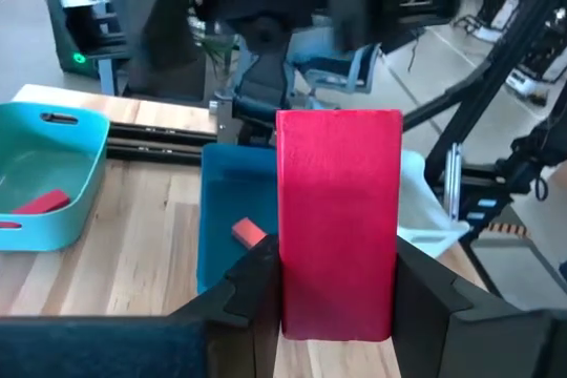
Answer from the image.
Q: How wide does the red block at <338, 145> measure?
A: 2.9cm
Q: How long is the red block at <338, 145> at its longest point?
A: 5.8cm
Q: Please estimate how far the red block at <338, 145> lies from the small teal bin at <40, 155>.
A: 56.0cm
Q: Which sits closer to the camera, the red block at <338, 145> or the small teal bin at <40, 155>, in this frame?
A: The red block
